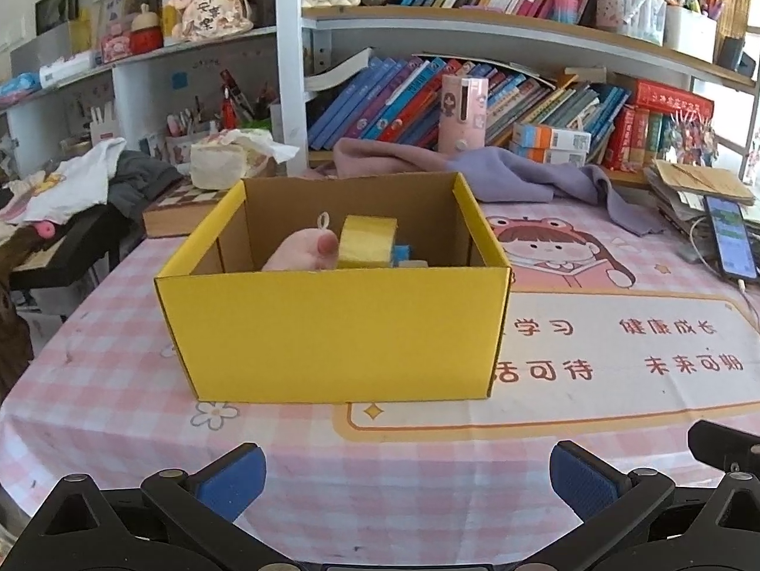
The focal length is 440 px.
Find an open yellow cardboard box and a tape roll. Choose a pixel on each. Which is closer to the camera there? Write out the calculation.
Open yellow cardboard box: pixel (337, 334), depth ≈ 29.3 cm
Tape roll: pixel (366, 240), depth ≈ 34.7 cm
Compare the depths: 29.3 < 34.7
Answer: open yellow cardboard box
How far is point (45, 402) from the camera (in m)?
0.312
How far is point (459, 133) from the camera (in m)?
0.705
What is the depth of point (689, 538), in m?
0.060
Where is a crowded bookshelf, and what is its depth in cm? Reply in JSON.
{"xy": [525, 29], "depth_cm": 62.7}
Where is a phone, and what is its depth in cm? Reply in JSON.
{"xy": [730, 237], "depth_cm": 53.8}
